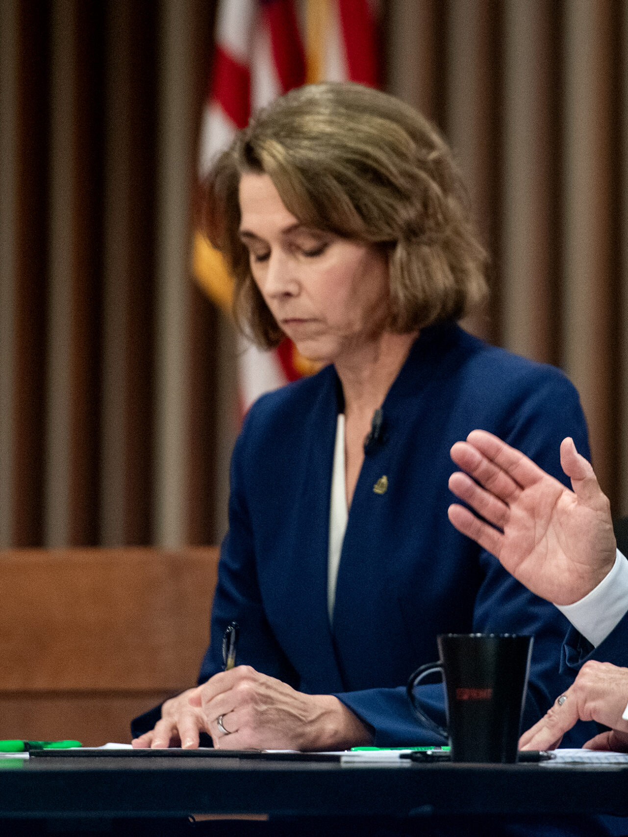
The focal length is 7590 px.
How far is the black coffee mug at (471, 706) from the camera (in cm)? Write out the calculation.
Endpoints: (470, 634), (470, 762)
True span ≈ 10.1 cm
Span in pixels = 762 − 634 = 128 px
Distance = focal length × true span ÷ span in pixels = 7590 × 10.1 ÷ 128 = 598.9 cm
